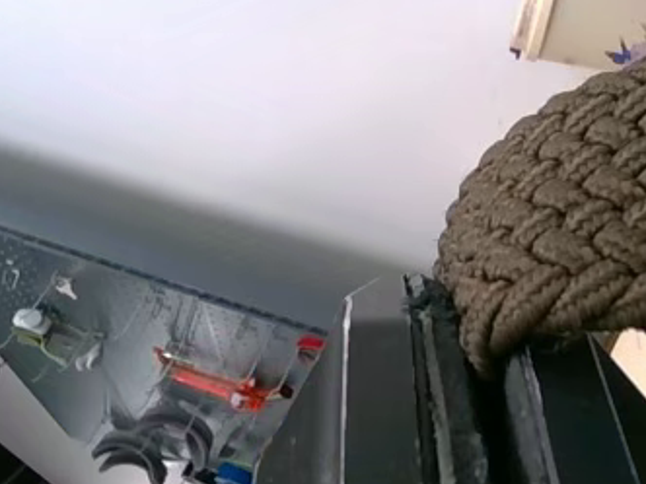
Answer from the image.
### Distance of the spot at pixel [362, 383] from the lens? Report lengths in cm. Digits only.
6.6

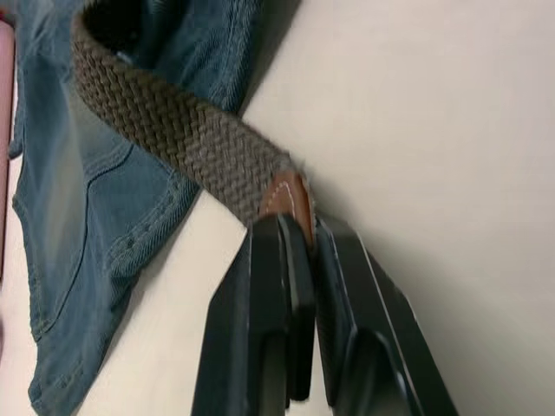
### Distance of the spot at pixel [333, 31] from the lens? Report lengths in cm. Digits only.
10.8

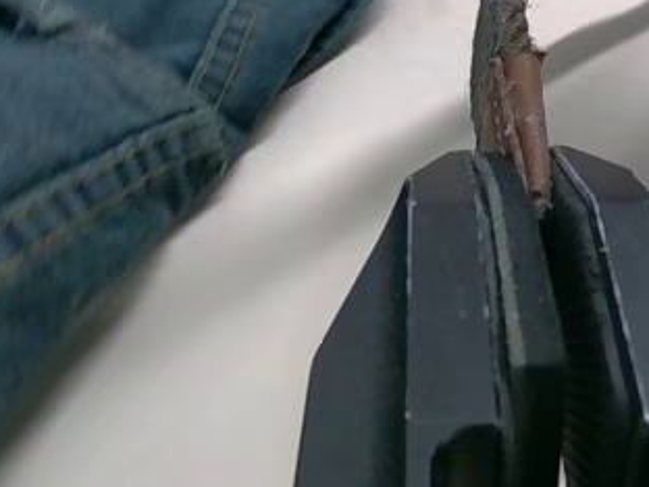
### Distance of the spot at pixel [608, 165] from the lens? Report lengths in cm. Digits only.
8.1

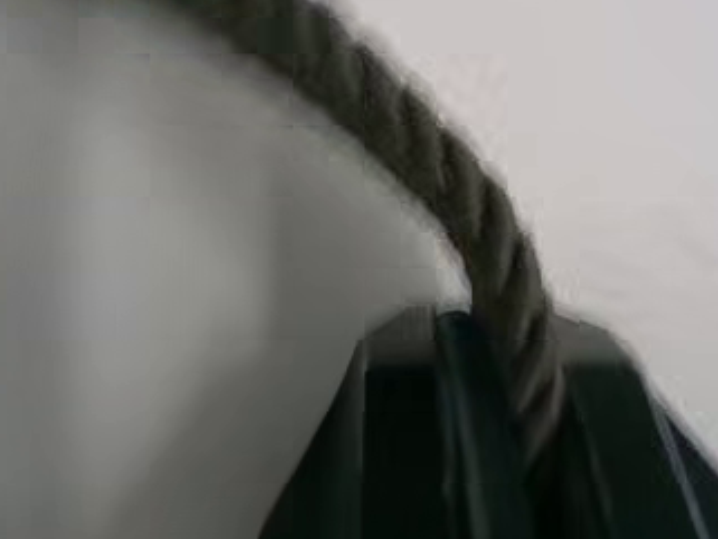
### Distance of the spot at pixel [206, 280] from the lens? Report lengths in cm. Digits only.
9.6

